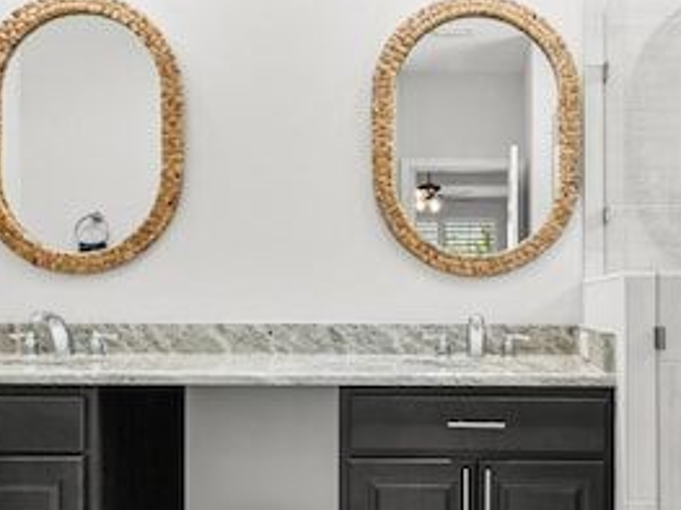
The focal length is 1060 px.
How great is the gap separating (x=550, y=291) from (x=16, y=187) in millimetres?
1655

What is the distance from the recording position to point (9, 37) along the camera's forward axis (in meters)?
3.40

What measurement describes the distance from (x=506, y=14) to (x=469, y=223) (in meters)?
0.65

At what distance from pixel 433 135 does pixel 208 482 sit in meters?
1.26

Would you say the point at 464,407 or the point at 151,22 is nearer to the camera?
the point at 464,407

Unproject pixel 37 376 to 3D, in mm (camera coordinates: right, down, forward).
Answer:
(-722, 296, 2661)

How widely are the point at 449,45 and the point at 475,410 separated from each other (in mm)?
1248

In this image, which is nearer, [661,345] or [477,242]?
[661,345]

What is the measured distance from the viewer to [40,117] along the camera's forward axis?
3.39m

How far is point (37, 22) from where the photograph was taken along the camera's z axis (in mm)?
3392

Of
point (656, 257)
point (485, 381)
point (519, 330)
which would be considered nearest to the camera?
point (656, 257)

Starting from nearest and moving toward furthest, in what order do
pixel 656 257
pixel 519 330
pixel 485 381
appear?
pixel 656 257 → pixel 485 381 → pixel 519 330

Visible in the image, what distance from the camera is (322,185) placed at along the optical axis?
329 cm

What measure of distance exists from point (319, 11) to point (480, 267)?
927mm

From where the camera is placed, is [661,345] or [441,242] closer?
[661,345]

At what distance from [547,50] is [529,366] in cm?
101

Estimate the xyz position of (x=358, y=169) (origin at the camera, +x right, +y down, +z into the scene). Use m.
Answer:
(0.06, -0.26, 3.28)

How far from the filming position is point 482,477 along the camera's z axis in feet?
8.17

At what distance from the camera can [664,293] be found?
6.70 feet

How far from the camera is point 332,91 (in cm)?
329

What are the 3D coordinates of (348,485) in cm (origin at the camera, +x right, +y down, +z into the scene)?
(2, 55, 254)

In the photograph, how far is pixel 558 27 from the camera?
3.20 metres

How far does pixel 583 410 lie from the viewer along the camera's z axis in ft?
8.08
